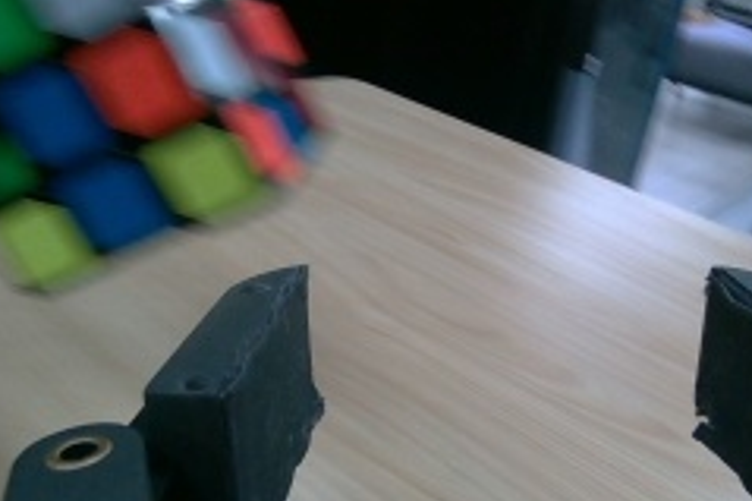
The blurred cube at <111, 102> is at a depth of 12cm.
